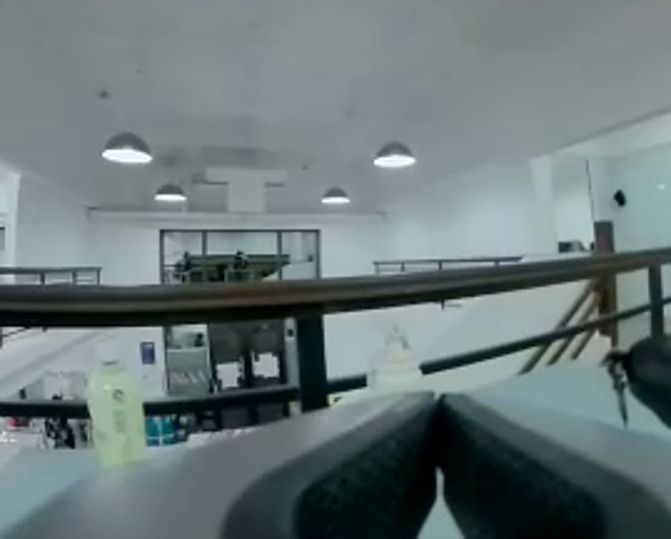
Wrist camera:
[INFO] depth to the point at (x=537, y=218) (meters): 4.20
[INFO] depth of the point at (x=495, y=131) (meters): 4.21
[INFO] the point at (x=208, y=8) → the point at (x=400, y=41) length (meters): 2.14
